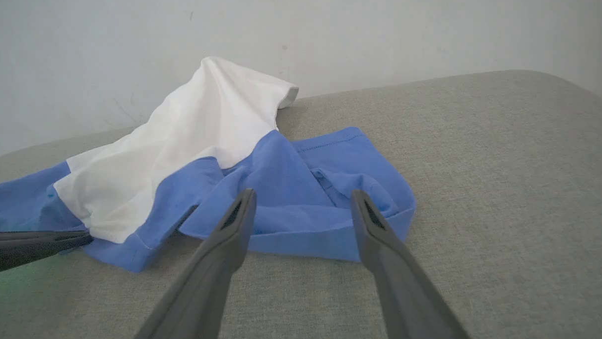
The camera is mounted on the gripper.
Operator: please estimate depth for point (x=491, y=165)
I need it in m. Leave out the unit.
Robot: 0.218
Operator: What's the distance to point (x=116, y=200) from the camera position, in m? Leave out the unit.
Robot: 0.244
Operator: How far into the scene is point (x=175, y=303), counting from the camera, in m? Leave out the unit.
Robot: 0.061
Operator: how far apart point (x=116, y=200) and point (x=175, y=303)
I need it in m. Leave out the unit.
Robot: 0.239
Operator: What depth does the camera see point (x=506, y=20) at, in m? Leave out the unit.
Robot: 0.441
